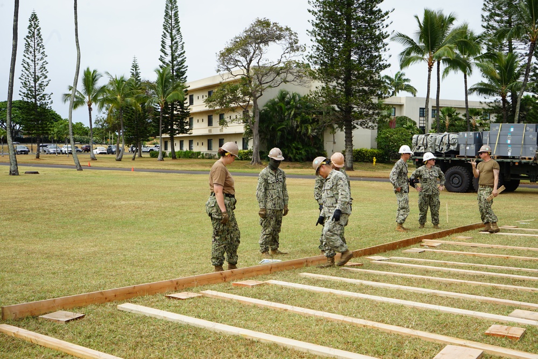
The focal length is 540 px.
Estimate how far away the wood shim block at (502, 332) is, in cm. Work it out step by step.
Opposite edges: (488, 328), (523, 334)
Physical span ≈ 29.7 cm
Apparent span = √((523 − 488)² + (334 − 328)²) = 36 px
Distance = focal length × physical span / apparent span = 540 × 29.7 / 36 = 445.5 cm
